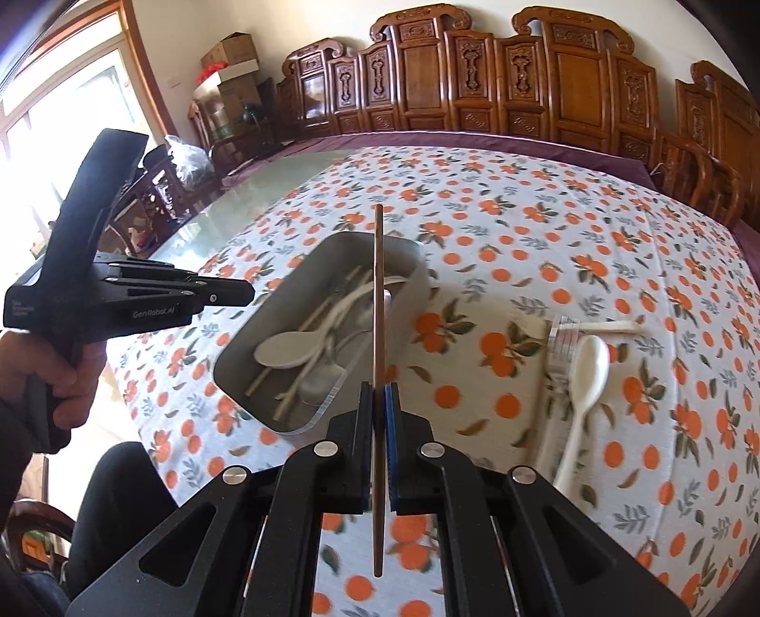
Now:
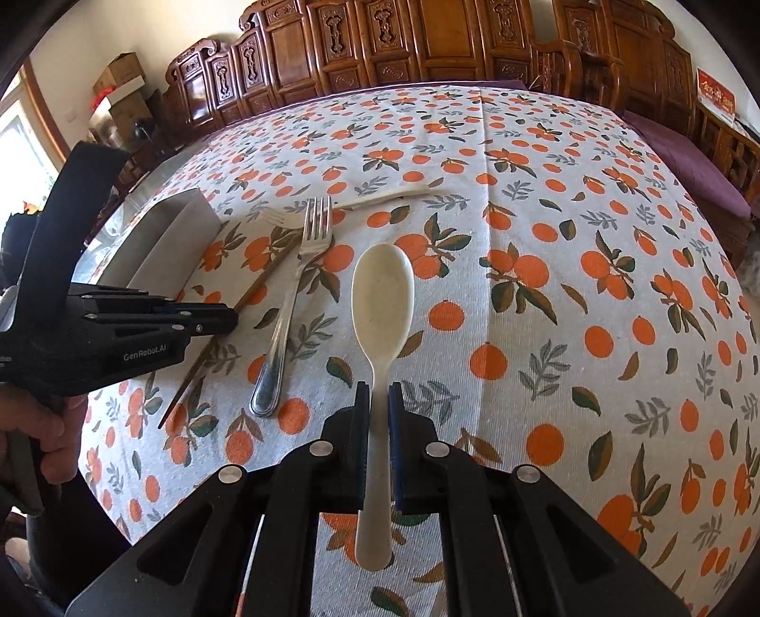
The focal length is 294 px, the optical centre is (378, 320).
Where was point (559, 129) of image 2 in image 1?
[703, 263]
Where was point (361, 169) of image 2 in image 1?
[576, 277]
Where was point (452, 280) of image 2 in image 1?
[655, 428]
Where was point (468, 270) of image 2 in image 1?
[664, 420]
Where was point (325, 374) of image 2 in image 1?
[579, 498]
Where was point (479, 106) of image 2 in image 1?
[643, 215]
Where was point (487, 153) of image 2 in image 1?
[666, 290]
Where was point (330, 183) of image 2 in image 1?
[552, 285]
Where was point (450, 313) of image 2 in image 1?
[653, 456]
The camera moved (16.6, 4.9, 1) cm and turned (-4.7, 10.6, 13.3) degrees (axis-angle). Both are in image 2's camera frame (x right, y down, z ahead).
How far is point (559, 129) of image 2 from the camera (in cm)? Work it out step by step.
Match in image 1: (703, 263)
Lens distortion: too large to triangulate
Depth by eye ≈ 28.4 cm
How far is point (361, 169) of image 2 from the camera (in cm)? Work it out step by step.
Match in image 1: (576, 277)
Lens distortion: too large to triangulate
Depth by eye ≈ 28.5 cm
